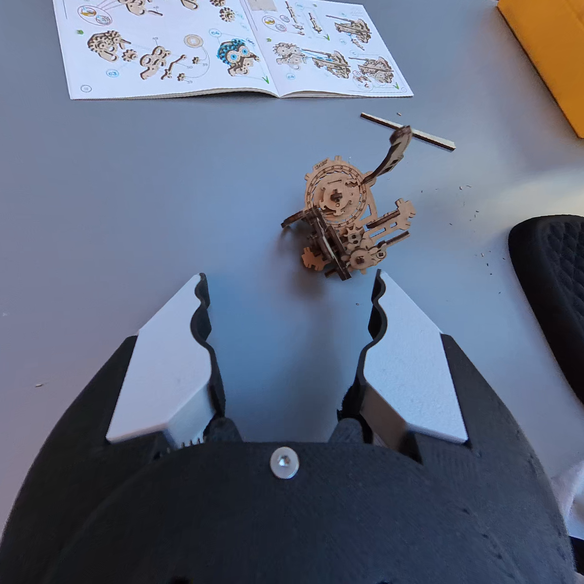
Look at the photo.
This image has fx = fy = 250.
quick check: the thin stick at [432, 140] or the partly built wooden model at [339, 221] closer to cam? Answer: The partly built wooden model
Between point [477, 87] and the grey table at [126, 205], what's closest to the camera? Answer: The grey table at [126, 205]
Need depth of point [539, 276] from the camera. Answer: About 20.6cm
